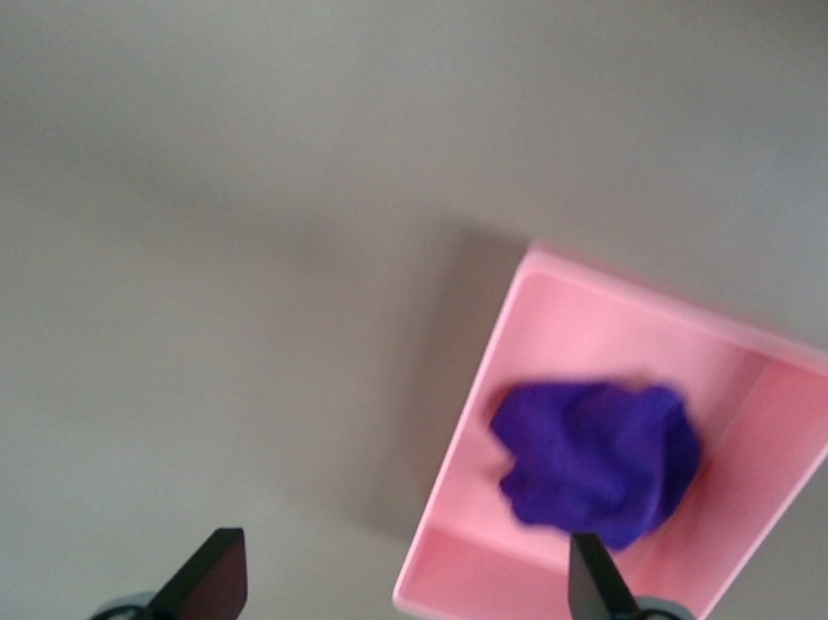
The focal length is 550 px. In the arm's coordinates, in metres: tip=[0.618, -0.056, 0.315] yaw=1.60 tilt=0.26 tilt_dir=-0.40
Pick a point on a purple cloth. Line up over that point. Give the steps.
Purple cloth: pixel (606, 454)
Spot straight below the gripper: (474, 285)
Offset right in the image: about 0.111 m
Offset up in the image: about -0.129 m
Image right, in the arm's axes = (cos(yaw), sin(yaw)) = (cos(1.60), sin(1.60)) = (-0.029, 1.000)
Image up, in the arm's axes = (-sin(yaw), cos(yaw)) = (-1.000, -0.029)
Move = offset right * image right + offset up * image up = 0.111 * (-0.029, 1.000) + (-0.129) * (-1.000, -0.029) = (0.126, 0.115) m
New position = tip + move = (0.618, -0.056) + (0.126, 0.115) = (0.744, 0.059) m
Length of the move = sqrt(0.126^2 + 0.115^2) = 0.171 m
Lined up before moving (within 0.02 m)? 0.171 >= 0.02, so no
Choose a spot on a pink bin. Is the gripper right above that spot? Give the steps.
Pink bin: pixel (774, 401)
Spot straight below the gripper: (474, 285)
Offset right in the image: about 0.237 m
Offset up in the image: about -0.080 m
Image right, in the arm's axes = (cos(yaw), sin(yaw)) = (cos(1.60), sin(1.60)) = (-0.029, 1.000)
Image up, in the arm's axes = (-sin(yaw), cos(yaw)) = (-1.000, -0.029)
Move = offset right * image right + offset up * image up = 0.237 * (-0.029, 1.000) + (-0.080) * (-1.000, -0.029) = (0.073, 0.239) m
New position = tip + move = (0.618, -0.056) + (0.073, 0.239) = (0.691, 0.183) m
Length of the move = sqrt(0.073^2 + 0.239^2) = 0.250 m
Lined up (within 0.02 m)? 0.250 >= 0.02, so no
